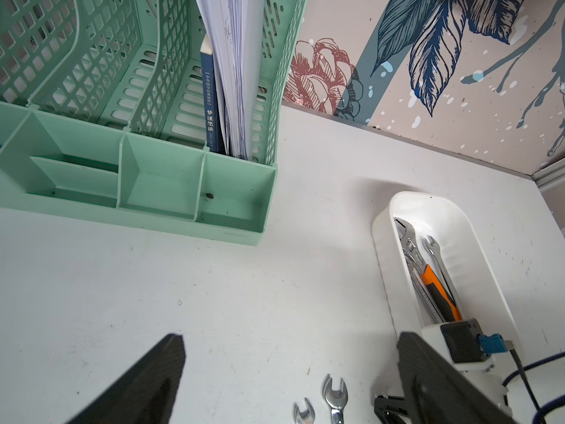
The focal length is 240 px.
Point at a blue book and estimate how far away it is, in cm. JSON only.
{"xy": [215, 143], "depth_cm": 27.2}
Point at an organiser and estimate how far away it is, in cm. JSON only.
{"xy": [85, 145], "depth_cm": 26.5}
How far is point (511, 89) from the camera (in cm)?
51.7
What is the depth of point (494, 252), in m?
0.483
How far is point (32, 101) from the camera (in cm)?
23.4
